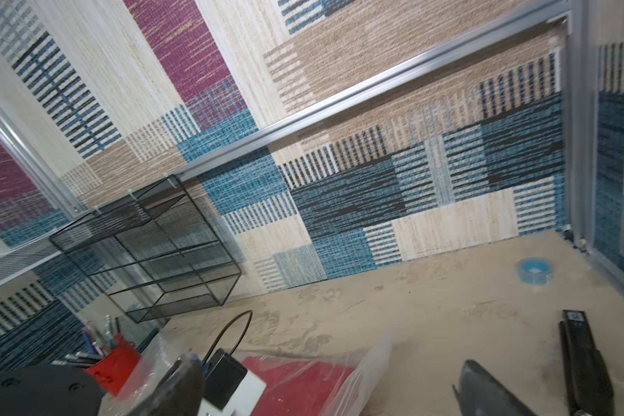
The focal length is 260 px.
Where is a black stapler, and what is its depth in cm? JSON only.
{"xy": [587, 381], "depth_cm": 27.1}
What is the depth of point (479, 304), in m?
0.48
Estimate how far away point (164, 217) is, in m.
0.74
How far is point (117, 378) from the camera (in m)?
0.62
